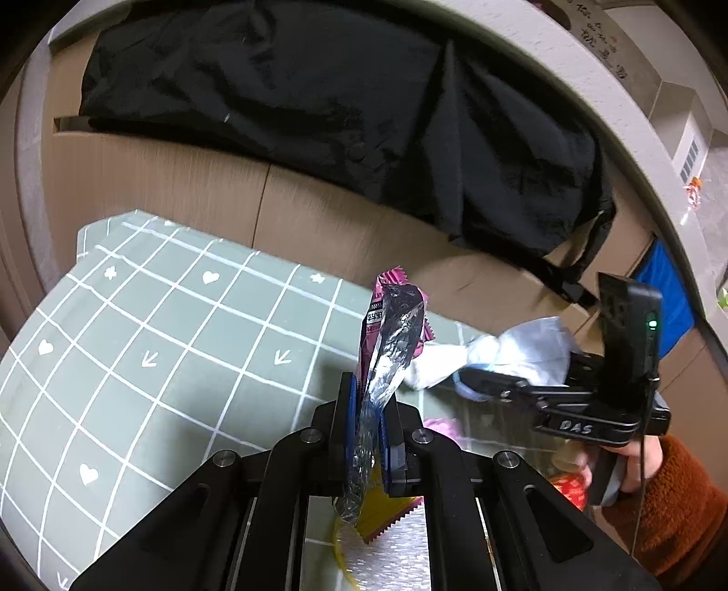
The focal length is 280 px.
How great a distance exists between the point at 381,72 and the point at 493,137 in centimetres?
10.5

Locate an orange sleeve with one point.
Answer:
[674, 514]

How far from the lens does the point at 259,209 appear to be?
0.833 feet

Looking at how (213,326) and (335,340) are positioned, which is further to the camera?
(335,340)

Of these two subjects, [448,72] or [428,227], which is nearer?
[448,72]

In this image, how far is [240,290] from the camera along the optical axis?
0.230 metres

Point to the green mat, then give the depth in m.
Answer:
(159, 363), 0.155 m

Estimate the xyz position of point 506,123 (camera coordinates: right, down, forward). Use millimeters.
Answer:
(116, -150, 170)

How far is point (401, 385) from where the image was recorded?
0.227 metres

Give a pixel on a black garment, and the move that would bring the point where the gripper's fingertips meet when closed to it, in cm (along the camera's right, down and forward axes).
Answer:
(319,91), offset (-3.4, -19.8, 3.3)

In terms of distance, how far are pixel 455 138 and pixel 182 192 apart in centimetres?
27.3

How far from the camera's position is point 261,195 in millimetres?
244

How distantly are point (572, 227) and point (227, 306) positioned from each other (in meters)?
0.334

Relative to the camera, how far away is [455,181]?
0.181 m

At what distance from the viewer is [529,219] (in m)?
0.222

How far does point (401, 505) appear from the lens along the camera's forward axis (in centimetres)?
8.4

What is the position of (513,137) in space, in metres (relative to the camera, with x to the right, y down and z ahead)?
(0.125, -0.141, 0.177)

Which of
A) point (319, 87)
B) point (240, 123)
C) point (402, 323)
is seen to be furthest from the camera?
point (240, 123)

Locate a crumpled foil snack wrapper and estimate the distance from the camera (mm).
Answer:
(391,336), 98 mm

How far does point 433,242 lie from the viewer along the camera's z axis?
264 mm

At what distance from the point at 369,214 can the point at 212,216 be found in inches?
6.62
